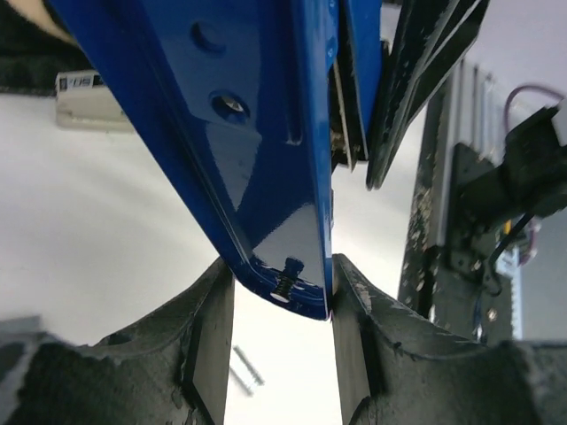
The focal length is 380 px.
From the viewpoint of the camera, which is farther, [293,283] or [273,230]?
[293,283]

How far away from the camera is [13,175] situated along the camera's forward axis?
0.281 metres

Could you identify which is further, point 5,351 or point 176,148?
point 176,148

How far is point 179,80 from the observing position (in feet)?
0.209

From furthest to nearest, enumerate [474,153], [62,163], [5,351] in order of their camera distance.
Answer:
[474,153] → [62,163] → [5,351]

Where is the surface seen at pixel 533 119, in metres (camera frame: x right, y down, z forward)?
(0.249, -0.093, 0.374)

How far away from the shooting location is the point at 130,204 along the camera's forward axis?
0.308 meters

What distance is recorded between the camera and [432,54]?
121 millimetres

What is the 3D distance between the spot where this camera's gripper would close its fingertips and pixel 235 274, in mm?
28

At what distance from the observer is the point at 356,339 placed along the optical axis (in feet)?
0.287

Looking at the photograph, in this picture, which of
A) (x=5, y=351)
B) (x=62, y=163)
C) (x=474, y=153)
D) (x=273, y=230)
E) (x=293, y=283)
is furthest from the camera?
(x=474, y=153)

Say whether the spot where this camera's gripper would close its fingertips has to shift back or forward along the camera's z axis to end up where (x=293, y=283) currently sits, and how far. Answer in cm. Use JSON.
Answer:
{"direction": "back", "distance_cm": 2.4}

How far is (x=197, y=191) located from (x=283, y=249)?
31 mm

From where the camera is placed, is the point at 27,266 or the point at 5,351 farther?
the point at 27,266

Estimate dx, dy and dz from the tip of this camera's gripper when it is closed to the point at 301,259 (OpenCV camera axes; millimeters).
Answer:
(5, -5, -39)

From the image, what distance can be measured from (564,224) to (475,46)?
31.7cm

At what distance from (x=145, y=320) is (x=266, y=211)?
3.7 centimetres

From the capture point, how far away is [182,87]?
0.065 m

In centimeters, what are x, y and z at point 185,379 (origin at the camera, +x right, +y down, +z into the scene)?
(-1.8, 3.0, 7.0)

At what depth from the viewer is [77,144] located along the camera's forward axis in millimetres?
310

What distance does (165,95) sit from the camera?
0.068 metres

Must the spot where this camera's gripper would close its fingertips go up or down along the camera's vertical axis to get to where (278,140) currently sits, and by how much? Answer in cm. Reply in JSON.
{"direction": "up", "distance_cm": 3.2}

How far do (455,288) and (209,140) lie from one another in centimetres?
40.6

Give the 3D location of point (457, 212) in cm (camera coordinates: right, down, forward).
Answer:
(20.9, -0.1, 45.5)

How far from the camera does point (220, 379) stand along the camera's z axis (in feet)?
0.339

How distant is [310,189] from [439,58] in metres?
0.097

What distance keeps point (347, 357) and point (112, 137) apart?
0.294 metres
